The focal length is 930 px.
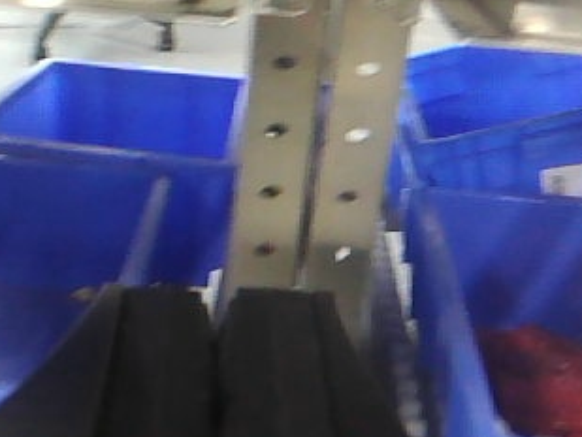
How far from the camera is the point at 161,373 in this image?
10.3 cm

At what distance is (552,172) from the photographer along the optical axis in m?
1.15

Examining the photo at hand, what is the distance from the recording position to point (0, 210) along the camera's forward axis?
1.08 meters

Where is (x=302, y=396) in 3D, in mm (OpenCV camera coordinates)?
(1, 19, 100)

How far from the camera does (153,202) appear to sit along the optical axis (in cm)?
100.8

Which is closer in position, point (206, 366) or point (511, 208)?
point (206, 366)

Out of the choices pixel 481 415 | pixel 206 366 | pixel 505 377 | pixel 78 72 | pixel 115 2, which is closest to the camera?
pixel 206 366

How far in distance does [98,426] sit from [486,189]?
1.11 meters

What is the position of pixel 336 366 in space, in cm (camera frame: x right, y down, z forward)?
(0.5, 1.7, 10.7)

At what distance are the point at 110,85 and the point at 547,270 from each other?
33.99 inches

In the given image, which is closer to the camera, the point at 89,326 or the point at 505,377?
the point at 89,326

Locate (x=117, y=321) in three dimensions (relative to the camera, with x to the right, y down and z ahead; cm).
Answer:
(-2.1, 1.2, 11.3)

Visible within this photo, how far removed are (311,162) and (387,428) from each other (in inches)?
22.53

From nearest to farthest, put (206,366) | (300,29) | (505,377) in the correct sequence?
(206,366) → (300,29) → (505,377)

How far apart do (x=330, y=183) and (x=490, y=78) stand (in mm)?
1113

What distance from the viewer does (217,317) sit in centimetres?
12.6

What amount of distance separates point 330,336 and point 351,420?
0.02 metres

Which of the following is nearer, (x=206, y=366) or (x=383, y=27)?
(x=206, y=366)

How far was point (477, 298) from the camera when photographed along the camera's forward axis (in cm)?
114.1

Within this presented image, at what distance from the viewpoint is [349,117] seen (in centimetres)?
65.1

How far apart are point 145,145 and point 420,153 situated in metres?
0.66

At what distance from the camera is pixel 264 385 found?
0.334 feet

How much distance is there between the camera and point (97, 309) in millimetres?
116
